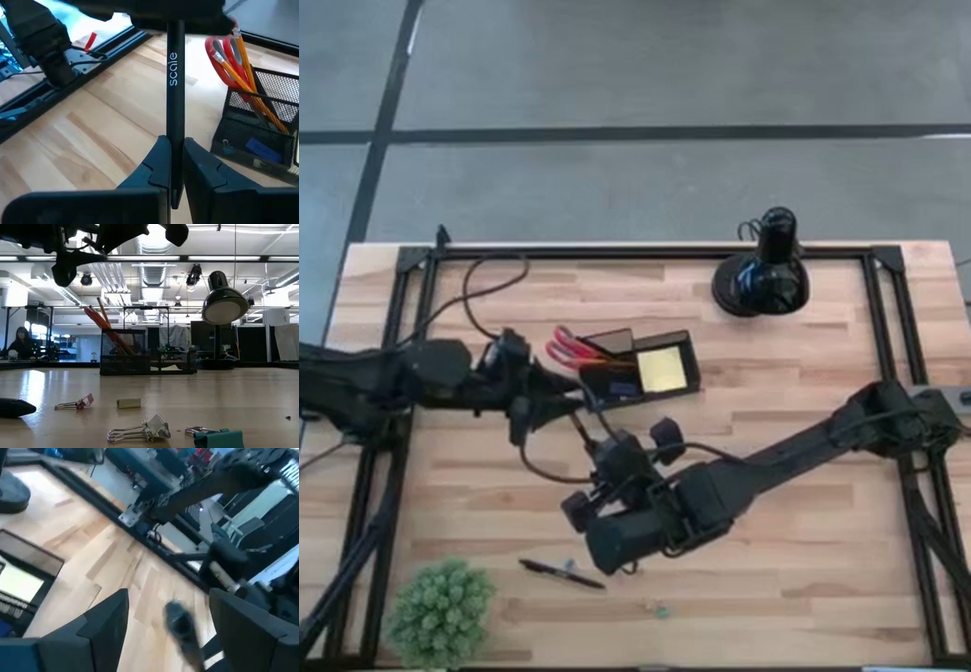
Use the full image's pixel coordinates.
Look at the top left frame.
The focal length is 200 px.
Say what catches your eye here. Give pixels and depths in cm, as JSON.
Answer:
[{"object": "orange pencil", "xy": [255, 87], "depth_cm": 28.4}, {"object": "black pen", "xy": [173, 93], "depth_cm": 10.6}]

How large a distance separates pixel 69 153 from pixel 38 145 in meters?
0.07

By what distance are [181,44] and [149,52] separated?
43.6cm

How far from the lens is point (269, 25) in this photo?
219.9cm

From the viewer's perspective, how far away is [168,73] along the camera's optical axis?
0.360 ft

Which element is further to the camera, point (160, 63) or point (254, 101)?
point (160, 63)

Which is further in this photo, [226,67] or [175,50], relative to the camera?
[226,67]

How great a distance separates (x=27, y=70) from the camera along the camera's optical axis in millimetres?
537

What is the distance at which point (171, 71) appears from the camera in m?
0.11

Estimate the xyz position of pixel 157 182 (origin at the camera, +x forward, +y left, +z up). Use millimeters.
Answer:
(61, -2, -21)

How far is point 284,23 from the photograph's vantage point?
7.164 ft

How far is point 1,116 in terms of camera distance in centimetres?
38.0

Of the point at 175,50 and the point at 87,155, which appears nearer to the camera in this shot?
the point at 175,50

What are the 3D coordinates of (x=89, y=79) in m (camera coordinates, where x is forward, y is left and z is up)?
(0.482, 0.139, 0.075)

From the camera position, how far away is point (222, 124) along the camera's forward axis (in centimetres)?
34.4

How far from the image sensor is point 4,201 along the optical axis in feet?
1.04

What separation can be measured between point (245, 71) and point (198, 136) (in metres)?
0.13

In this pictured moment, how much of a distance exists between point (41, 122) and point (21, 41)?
0.15m
